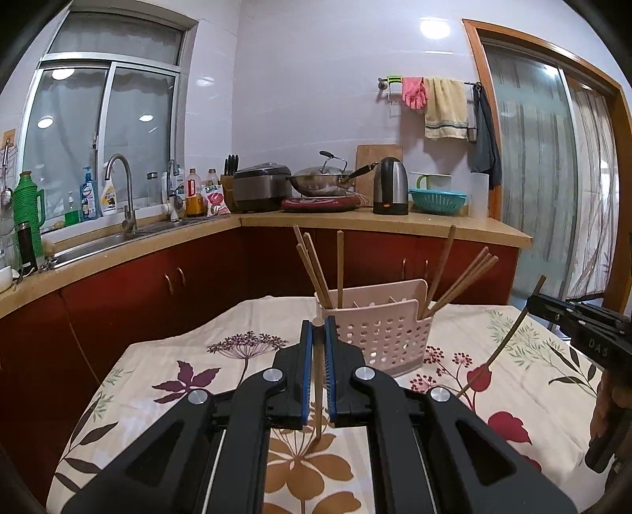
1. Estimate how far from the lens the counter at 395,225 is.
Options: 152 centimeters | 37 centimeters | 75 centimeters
75 centimeters
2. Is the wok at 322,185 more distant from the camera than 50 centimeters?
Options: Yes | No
Yes
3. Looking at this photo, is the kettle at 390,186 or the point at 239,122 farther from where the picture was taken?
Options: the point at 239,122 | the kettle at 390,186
the point at 239,122
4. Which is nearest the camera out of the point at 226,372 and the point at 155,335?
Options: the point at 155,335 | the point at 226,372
the point at 226,372
